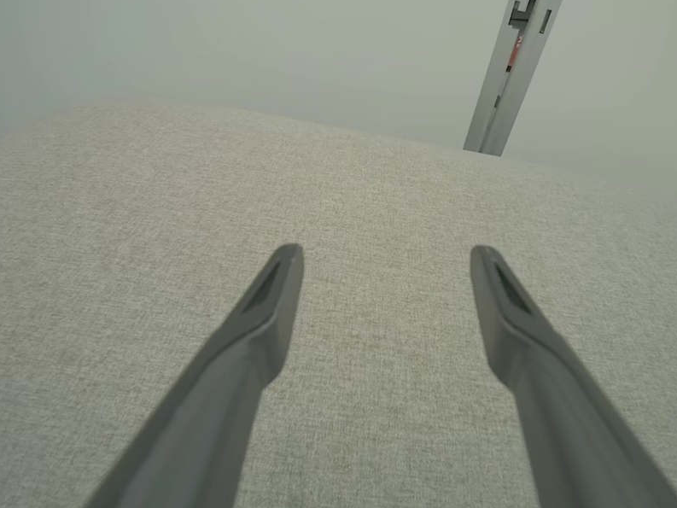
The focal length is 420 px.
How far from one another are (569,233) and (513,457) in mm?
206

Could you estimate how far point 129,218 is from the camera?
27.8 cm

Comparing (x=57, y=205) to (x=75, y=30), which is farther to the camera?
(x=75, y=30)

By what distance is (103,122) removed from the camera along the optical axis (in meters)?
0.40

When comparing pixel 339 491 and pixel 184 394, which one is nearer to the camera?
pixel 184 394

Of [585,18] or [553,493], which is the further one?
[585,18]

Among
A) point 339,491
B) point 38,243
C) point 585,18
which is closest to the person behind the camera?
point 339,491

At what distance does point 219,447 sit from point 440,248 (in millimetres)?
240

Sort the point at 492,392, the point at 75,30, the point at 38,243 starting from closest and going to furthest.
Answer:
the point at 492,392
the point at 38,243
the point at 75,30

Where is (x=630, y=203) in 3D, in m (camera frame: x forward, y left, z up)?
(0.383, -0.293, 0.050)

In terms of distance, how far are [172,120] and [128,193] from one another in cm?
14.2

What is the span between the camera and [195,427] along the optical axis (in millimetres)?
65

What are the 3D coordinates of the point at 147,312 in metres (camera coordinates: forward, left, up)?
(0.223, 0.097, -0.030)

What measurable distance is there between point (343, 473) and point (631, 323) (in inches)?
8.07

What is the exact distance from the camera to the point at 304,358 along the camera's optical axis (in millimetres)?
211

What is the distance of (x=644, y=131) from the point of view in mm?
691

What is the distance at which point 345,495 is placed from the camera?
6.67 inches

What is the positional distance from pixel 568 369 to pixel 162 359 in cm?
18.5

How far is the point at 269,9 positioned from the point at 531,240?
21.81 inches

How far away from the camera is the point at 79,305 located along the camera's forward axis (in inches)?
8.76

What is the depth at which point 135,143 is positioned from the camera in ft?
1.18

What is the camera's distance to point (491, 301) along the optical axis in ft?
0.28

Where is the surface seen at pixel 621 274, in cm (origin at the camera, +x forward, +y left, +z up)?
(28.5, -20.9, -1.5)
